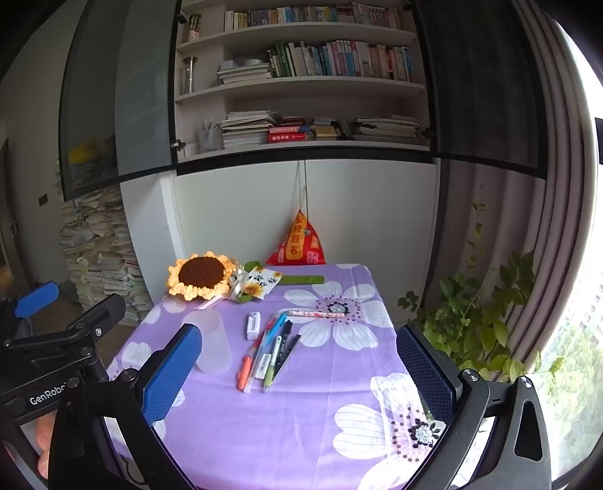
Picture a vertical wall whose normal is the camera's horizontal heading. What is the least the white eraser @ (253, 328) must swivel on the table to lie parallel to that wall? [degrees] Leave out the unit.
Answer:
83
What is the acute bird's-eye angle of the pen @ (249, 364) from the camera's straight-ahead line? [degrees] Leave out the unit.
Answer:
11
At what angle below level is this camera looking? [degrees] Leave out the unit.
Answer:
22
